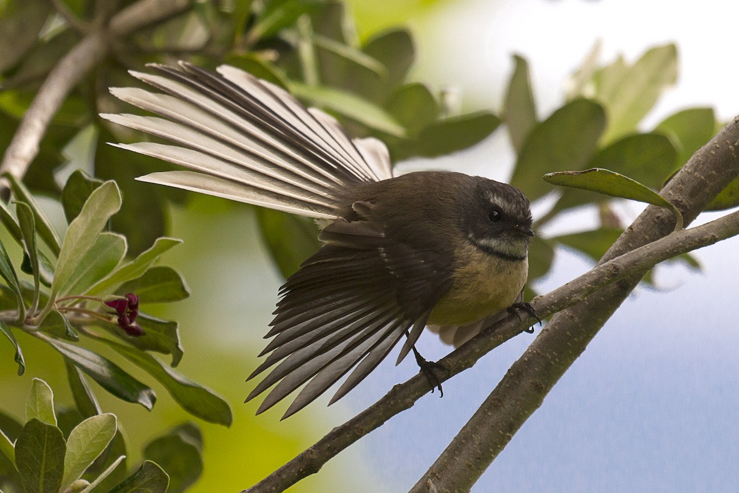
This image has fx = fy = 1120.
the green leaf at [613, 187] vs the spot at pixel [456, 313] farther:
The spot at pixel [456, 313]
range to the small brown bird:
32.6 centimetres
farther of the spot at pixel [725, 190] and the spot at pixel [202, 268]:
The spot at pixel [202, 268]
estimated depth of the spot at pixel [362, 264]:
30.7 centimetres
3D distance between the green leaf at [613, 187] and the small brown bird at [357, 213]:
8.2 centimetres
